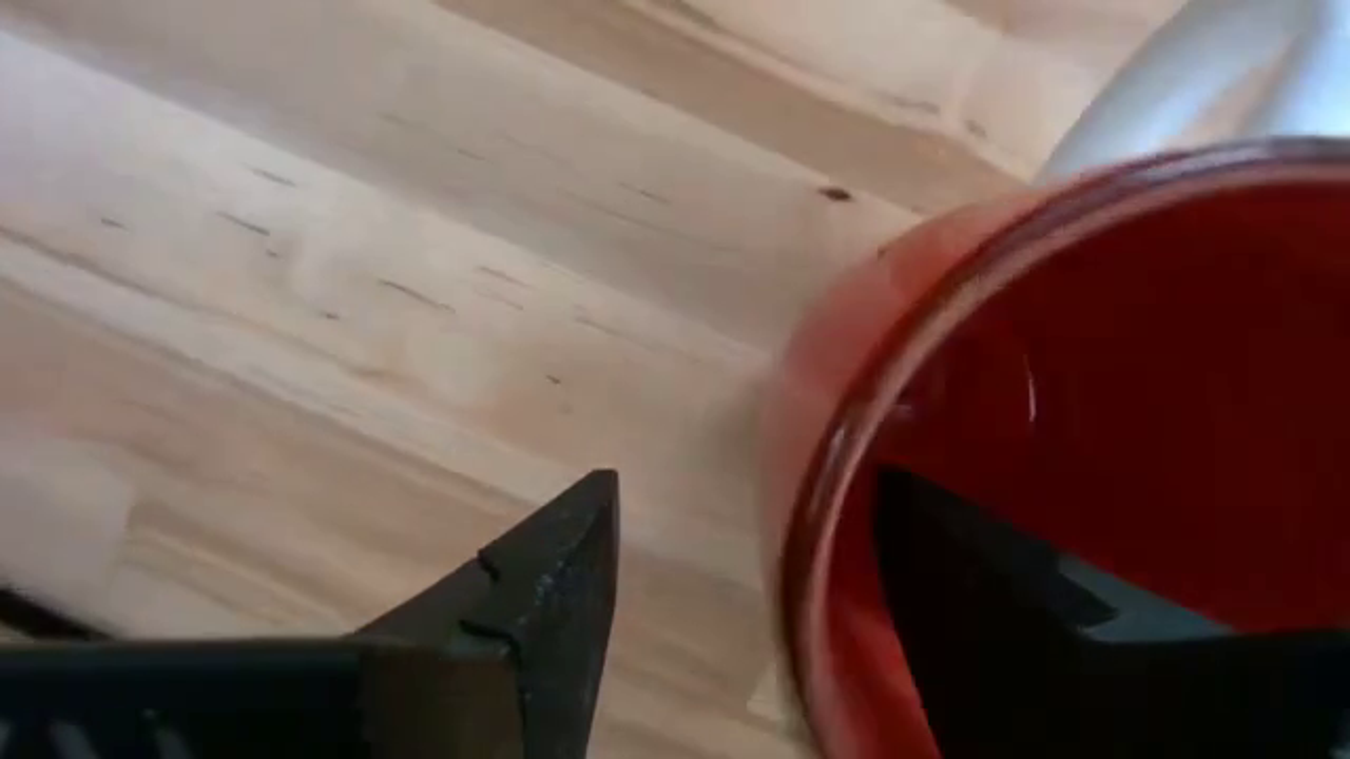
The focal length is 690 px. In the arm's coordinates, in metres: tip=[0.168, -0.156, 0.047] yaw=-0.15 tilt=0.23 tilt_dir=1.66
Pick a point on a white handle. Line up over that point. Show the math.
White handle: at (1226, 34)
Spot straight below the gripper: (754, 496)
Gap right in the image ≈ 0.108 m
Gap up in the image ≈ 0.091 m
Image right, in the arm's axes = (cos(yaw), sin(yaw)) = (cos(-0.15), sin(-0.15)) = (0.989, -0.149)
Image up, in the arm's axes = (-sin(yaw), cos(yaw)) = (0.149, 0.989)
Move = gap right · image right + gap up · image up = 0.108 · (0.989, -0.149) + 0.091 · (0.149, 0.989) = (0.120, 0.074) m
Target = tip + move = (0.168, -0.156) + (0.120, 0.074) = (0.288, -0.082) m
Length of the move = √(0.120² + 0.074²) = 0.141 m
Lined up to begin with (within 0.02 m)? 0.141 ≥ 0.02, so no
